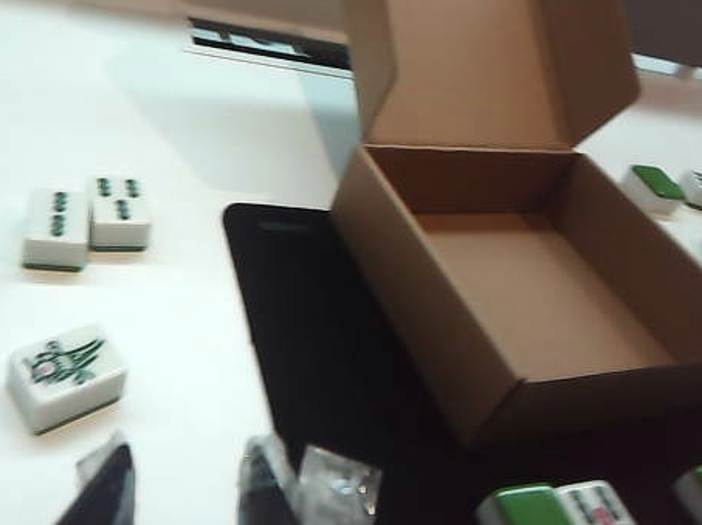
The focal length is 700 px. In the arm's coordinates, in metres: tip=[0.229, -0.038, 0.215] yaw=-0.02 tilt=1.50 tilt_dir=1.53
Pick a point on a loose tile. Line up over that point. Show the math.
Loose tile: at (64, 375)
Spot straight below the gripper: below the image
Gap right in the image ≈ -0.040 m
Gap up in the image ≈ 0.154 m
Image right, in the arm's axes = (cos(yaw), sin(yaw)) = (cos(-0.02), sin(-0.02)) = (1.000, -0.020)
Image up, in the arm's axes = (-sin(yaw), cos(yaw)) = (0.020, 1.000)
Move = gap right × image right + gap up × image up = -0.040 × (1.000, -0.020) + 0.154 × (0.020, 1.000) = (-0.037, 0.155) m
Goal = tip + move = (0.229, -0.038) + (-0.037, 0.155) = (0.192, 0.117) m
Distance to move = √((-0.037)² + 0.155²) = 0.159 m
Lined up to begin with (within 0.02 m)? 0.159 ≥ 0.02, so no
